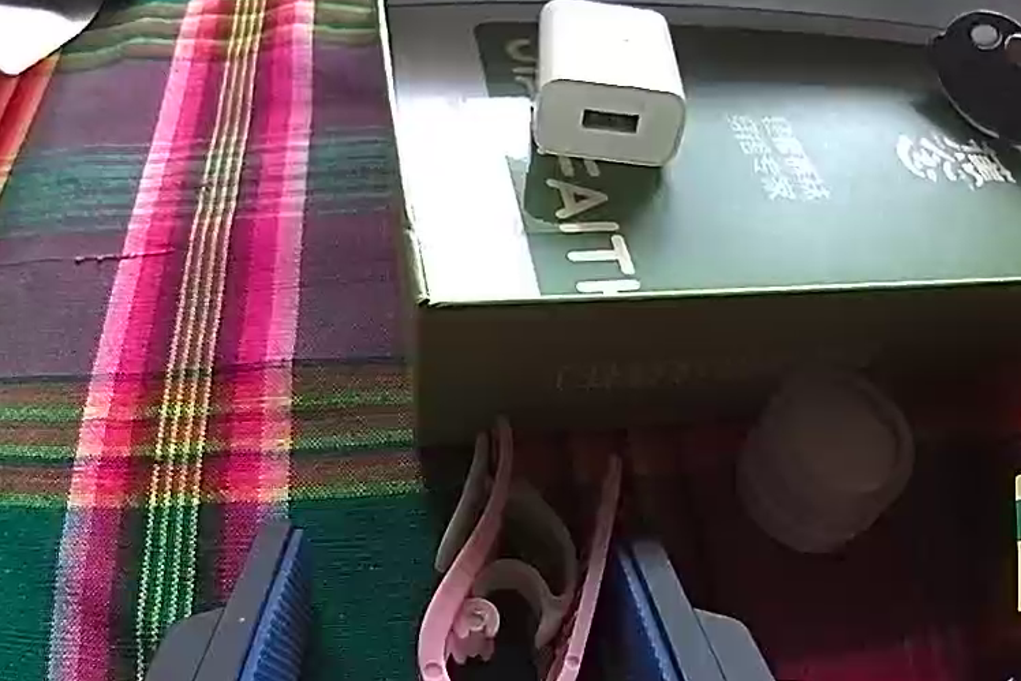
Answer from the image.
**Question:** For someone standing opposite the camera and facing it, is the white charger at pixel x=608, y=82 to their right or left of the round white lid at pixel x=822, y=474?
**Answer:** right

**Question:** Which side of the round white lid at pixel x=822, y=474 is the inner side, facing the white charger at pixel x=608, y=82, in the image, left or right?
**Answer:** left

